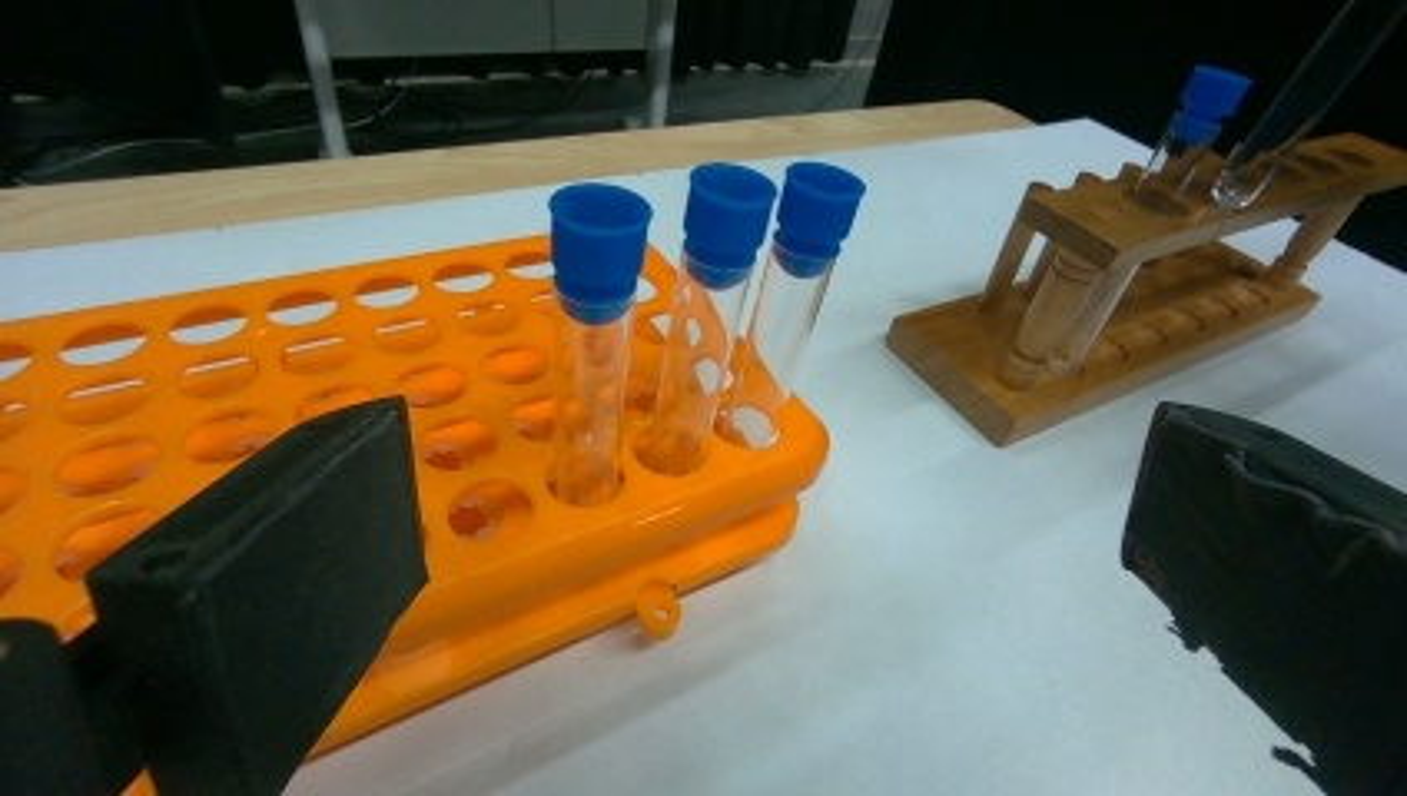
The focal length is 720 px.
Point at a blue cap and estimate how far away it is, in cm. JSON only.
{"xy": [598, 210], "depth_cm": 11.9}
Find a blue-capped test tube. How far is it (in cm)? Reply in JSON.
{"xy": [731, 190], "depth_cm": 13.1}
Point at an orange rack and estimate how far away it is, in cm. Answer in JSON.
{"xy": [154, 386], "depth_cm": 17.1}
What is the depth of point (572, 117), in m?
1.970
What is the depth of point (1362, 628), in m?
0.058
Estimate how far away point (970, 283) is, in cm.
35.4
